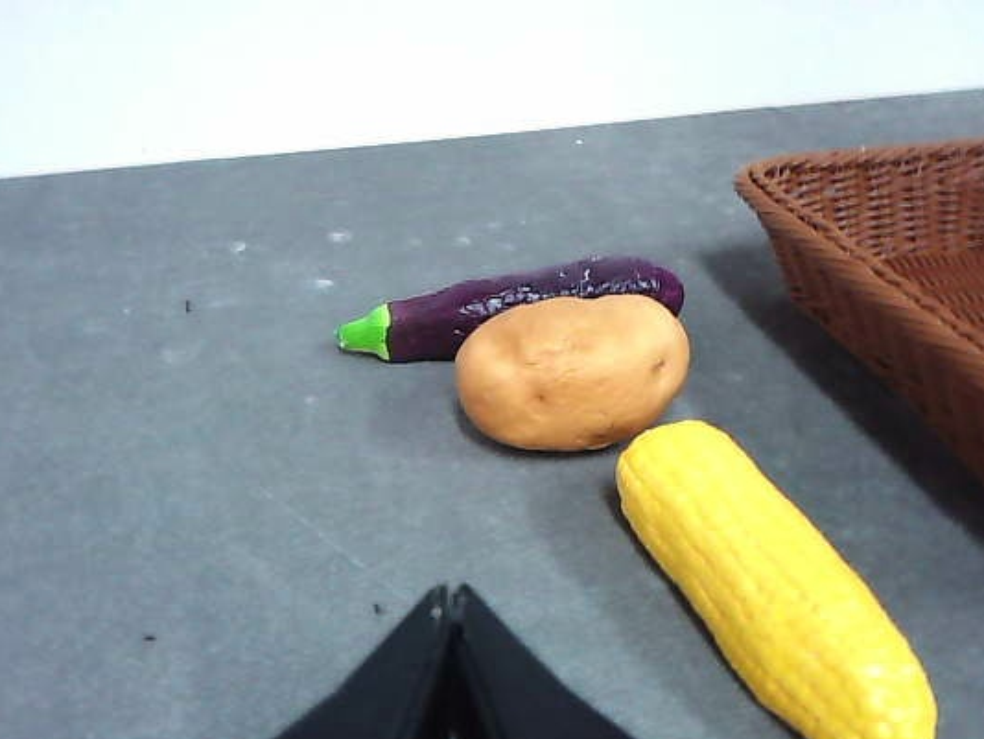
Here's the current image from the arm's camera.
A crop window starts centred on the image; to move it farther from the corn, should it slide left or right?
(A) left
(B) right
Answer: A
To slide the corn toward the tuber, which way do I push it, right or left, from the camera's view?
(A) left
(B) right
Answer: A
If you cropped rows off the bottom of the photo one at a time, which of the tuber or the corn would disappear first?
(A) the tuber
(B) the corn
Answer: B
